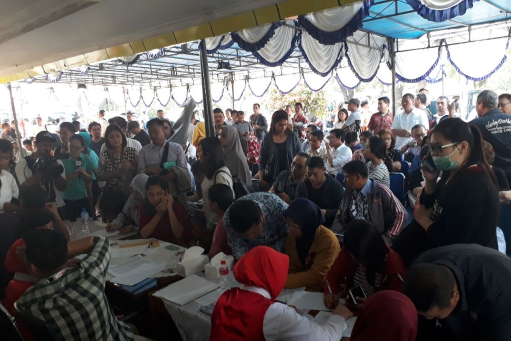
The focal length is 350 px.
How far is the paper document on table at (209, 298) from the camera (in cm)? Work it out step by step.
Edge pixels: (197, 303), (225, 289)
True size ≈ 18.8 cm
Apparent size = √((225 - 197)² + (303 - 289)²) = 31 px
Depth = focal length × true size / apparent size = 350 × 18.8 / 31 = 212.3 cm
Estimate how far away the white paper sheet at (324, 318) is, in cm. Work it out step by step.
Edge pixels: (313, 319), (353, 326)
True size ≈ 21.4 cm
Apparent size = √((353 - 313)² + (326 - 319)²) = 41 px
Depth = focal length × true size / apparent size = 350 × 21.4 / 41 = 182.7 cm
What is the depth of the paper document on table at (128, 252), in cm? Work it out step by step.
Edge pixels: (110, 251), (152, 249)
True size ≈ 35.8 cm
Apparent size = √((152 - 110)² + (251 - 249)²) = 42 px
Depth = focal length × true size / apparent size = 350 × 35.8 / 42 = 298.3 cm
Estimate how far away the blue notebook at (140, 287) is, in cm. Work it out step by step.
Edge pixels: (122, 287), (156, 279)
True size ≈ 24.4 cm
Apparent size = √((156 - 122)² + (287 - 279)²) = 35 px
Depth = focal length × true size / apparent size = 350 × 24.4 / 35 = 244.0 cm
